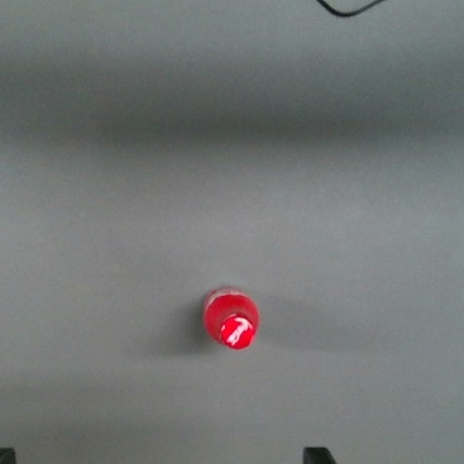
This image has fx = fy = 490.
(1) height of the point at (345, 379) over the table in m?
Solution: 0.00 metres
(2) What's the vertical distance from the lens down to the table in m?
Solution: 0.58 metres
